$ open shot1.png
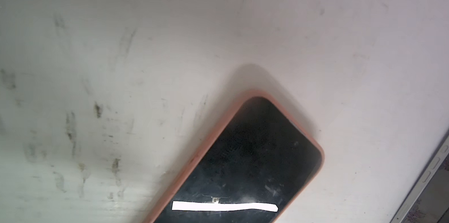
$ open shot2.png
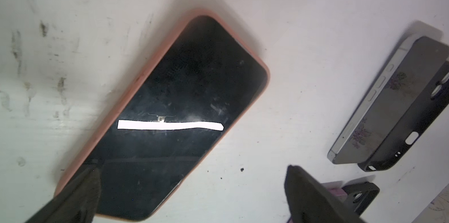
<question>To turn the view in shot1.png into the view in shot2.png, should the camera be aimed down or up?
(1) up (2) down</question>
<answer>2</answer>
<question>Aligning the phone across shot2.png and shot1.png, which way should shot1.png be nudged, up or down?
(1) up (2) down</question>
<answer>1</answer>
